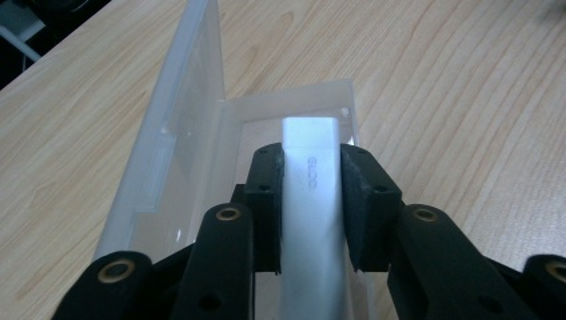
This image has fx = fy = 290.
Input: What depth would a depth sensor at the camera report for the spot at pixel 262,114 in inches?
Output: 7.0 inches
Input: Has the wooden table located at 466,87 got more than 3 inches of space between it and the camera?
Output: yes
Input: does the white oblong block located at 313,143 exceed 1.7 inches in distance from the camera
Output: yes
Input: Which sits further from the lens, the spot at pixel 361,252 or the spot at pixel 505,178?
Output: the spot at pixel 505,178
Input: how far apart the spot at pixel 454,59 and the white oblong block located at 313,143
(Unit: inches)
Output: 4.7 inches
Input: distance camera the spot at pixel 212,94
(Unit: inches)
Output: 5.8 inches
